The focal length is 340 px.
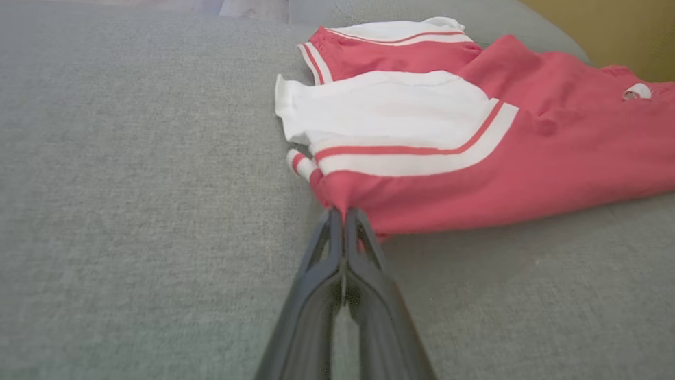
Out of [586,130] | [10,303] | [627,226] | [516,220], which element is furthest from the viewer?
[586,130]

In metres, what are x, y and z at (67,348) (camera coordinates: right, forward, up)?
(-0.082, 0.098, -0.048)

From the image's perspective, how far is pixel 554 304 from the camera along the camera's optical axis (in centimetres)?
14.0

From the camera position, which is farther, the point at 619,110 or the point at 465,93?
the point at 619,110

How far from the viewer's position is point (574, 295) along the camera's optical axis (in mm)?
145

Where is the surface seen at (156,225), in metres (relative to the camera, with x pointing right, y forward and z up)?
(-0.071, 0.131, -0.014)

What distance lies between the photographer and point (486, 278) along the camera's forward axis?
0.467ft

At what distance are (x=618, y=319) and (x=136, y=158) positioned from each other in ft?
0.747

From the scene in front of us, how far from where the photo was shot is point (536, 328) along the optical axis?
131mm

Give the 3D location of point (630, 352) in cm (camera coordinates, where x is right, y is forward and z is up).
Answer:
(12.3, 13.2, -6.8)

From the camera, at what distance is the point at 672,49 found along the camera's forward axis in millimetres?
575

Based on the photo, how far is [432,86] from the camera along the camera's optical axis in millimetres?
222

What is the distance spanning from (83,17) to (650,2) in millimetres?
870

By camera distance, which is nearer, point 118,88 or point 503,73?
point 118,88

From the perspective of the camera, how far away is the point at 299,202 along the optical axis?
151 mm

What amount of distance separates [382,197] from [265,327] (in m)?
0.065

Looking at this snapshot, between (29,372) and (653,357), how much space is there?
8.98 inches

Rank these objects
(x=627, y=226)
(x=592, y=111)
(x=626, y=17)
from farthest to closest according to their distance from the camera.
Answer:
(x=626, y=17) → (x=592, y=111) → (x=627, y=226)

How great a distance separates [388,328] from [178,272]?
86 millimetres

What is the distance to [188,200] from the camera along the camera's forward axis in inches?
5.56

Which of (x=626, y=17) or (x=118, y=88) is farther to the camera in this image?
(x=626, y=17)

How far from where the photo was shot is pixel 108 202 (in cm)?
13.4
